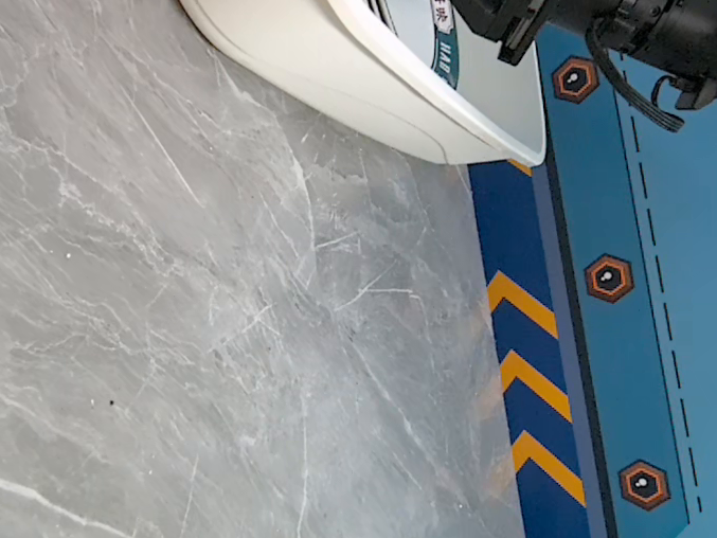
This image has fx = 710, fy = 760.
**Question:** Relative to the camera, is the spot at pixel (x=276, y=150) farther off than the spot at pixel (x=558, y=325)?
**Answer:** no

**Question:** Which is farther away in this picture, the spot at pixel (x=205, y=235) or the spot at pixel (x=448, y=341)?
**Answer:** spot at pixel (x=448, y=341)

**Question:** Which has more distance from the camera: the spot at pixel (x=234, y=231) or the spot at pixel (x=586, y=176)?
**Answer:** spot at pixel (x=586, y=176)

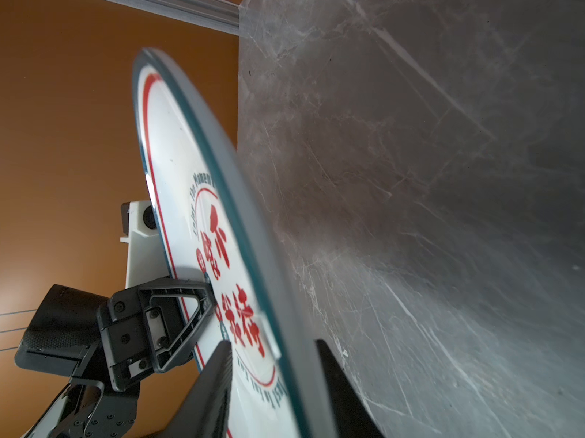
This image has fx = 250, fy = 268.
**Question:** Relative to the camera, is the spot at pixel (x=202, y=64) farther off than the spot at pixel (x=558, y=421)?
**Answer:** yes

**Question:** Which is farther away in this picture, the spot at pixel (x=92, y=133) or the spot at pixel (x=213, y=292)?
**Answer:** spot at pixel (x=92, y=133)

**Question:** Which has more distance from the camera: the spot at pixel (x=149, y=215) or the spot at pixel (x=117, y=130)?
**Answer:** spot at pixel (x=117, y=130)

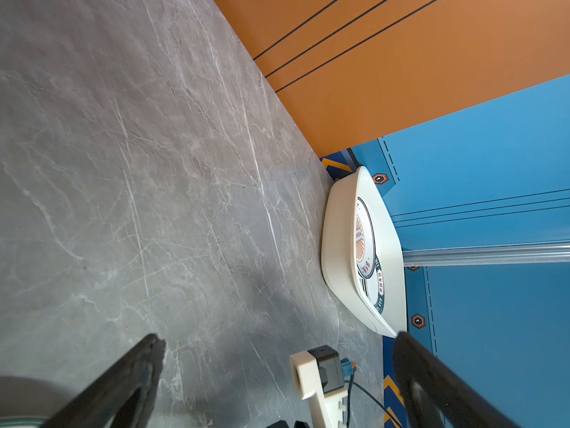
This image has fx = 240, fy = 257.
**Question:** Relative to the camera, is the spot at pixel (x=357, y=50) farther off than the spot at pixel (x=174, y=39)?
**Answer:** yes

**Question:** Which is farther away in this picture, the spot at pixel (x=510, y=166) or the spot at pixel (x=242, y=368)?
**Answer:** spot at pixel (x=510, y=166)

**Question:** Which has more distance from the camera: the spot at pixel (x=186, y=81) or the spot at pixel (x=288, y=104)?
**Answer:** spot at pixel (x=288, y=104)

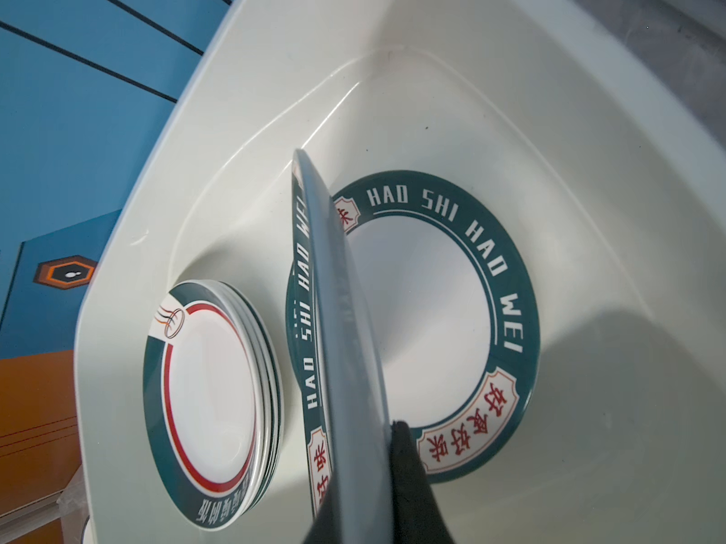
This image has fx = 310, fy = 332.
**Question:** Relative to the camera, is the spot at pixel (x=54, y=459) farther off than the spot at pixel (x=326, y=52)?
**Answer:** yes

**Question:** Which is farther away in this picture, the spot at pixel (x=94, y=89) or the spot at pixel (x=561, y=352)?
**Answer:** spot at pixel (x=94, y=89)

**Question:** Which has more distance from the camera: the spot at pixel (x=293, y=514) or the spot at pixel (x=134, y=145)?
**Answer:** spot at pixel (x=293, y=514)

